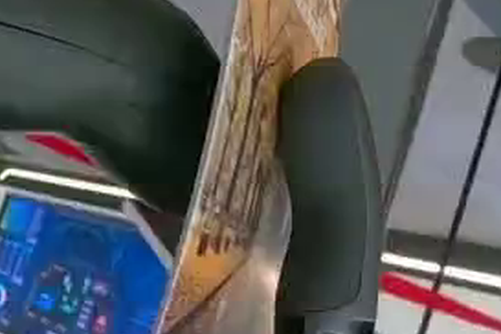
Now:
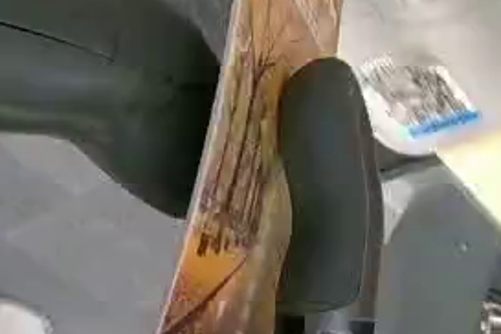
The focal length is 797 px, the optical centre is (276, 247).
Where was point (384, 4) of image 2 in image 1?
out of view
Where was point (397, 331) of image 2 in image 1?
out of view
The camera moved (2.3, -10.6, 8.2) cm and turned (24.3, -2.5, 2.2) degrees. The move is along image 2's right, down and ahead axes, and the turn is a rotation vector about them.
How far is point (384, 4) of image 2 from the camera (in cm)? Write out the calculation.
In image 1: out of view, so can't triangulate
Depth ≈ 16.1 cm
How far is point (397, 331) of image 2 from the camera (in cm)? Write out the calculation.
In image 1: out of view, so can't triangulate
Depth ≈ 132.7 cm
